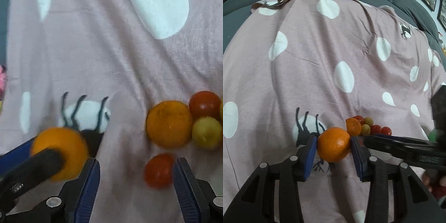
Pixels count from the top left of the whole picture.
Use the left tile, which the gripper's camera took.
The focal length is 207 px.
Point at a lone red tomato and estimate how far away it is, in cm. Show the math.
Pixel: (159, 170)
Endpoints: (157, 189), (160, 153)
Span in the image = √((160 - 157)² + (189 - 153)²) = 36 px
Real span ≈ 2.9 cm
Depth = focal length × real span / span in the image = 207 × 2.9 / 36 = 16.7 cm
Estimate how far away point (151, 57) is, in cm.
19.3
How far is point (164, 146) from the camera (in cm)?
16.9
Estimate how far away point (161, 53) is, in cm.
18.8
